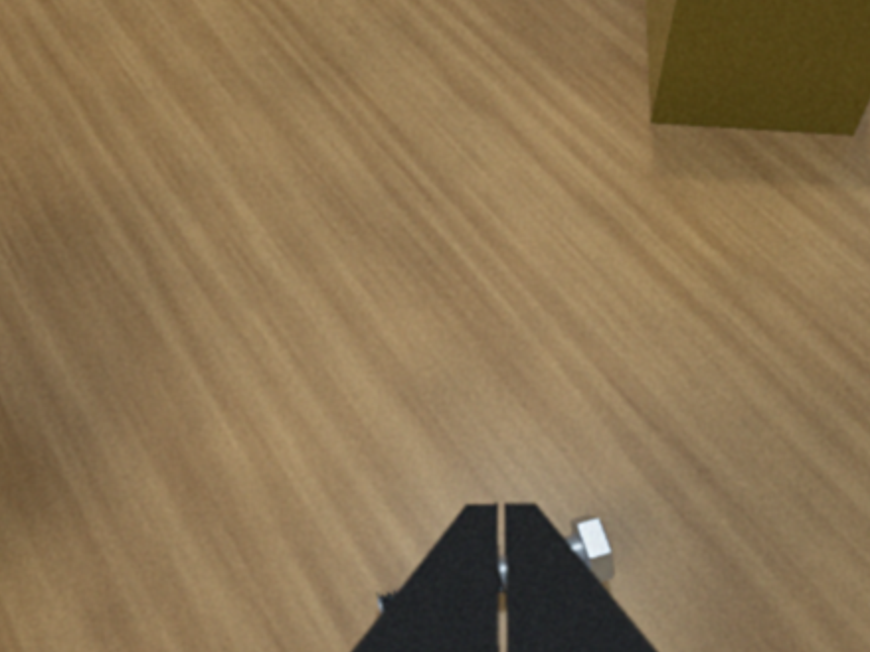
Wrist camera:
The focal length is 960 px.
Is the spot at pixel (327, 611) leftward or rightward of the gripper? That's left.
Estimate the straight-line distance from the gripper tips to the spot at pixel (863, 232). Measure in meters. 0.116m in a straight line.
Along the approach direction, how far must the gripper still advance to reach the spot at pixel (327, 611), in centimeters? Still 2.8cm.
